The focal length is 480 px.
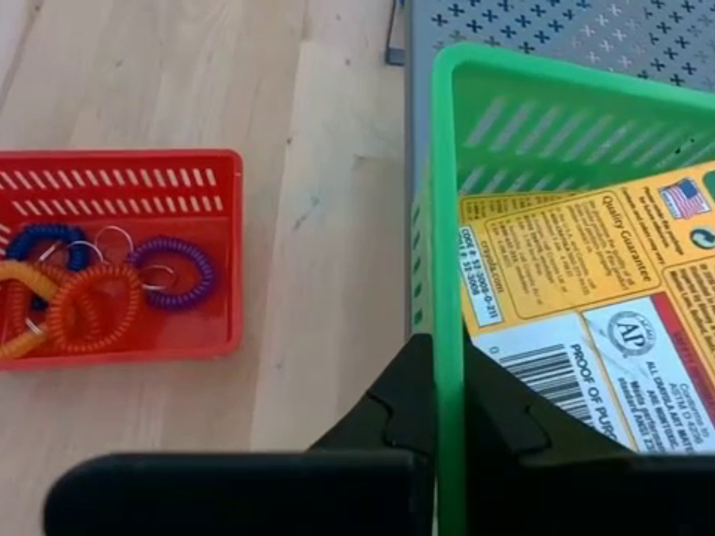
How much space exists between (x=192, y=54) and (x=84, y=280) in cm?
19.2

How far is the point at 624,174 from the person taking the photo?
0.156 meters

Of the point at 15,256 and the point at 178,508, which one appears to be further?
the point at 15,256

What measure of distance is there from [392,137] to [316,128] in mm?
55

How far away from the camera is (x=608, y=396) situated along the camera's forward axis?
122mm

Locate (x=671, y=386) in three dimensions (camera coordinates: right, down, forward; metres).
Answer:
(0.083, 0.031, 0.122)

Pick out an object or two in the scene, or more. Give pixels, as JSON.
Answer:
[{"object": "green mesh basket", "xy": [534, 134]}]

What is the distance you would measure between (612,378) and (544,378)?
0.061 feet

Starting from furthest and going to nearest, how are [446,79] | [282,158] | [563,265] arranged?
1. [282,158]
2. [563,265]
3. [446,79]

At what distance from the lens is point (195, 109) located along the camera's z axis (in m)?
0.346

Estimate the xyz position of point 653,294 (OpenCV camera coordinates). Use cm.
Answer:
(8.5, 0.7, 13.3)

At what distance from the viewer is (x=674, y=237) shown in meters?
0.139

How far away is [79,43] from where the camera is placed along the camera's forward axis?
35.7 cm

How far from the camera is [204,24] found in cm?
37.4

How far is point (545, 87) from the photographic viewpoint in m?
0.124

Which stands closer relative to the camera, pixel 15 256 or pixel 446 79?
pixel 446 79

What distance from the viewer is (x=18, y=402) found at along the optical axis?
0.881 ft

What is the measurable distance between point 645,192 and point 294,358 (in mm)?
206
